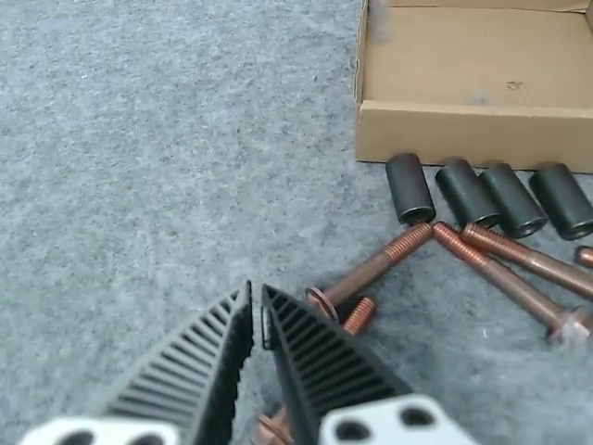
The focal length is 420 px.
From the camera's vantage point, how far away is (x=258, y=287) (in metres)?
0.183

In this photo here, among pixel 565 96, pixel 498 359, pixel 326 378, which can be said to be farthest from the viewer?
pixel 565 96

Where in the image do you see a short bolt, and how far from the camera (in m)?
[359, 316], 0.165 m

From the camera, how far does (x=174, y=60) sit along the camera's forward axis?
0.874 ft

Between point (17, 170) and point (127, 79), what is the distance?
83 millimetres

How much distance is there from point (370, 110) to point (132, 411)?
0.149 m

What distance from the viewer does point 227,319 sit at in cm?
10.9

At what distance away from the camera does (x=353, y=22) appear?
0.889ft

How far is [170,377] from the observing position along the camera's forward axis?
91 mm

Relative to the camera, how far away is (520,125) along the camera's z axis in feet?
0.592

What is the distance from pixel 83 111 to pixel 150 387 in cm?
21.4

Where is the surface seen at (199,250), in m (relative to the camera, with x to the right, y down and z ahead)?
(-0.045, 0.011, 0.196)

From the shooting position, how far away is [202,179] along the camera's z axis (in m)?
0.217

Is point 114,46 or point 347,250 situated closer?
point 347,250

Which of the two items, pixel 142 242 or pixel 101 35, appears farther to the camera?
pixel 101 35

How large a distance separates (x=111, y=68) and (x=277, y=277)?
0.601 feet

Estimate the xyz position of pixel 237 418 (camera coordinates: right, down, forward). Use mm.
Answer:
(-21, 71, 155)

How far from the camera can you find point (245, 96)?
0.804 ft
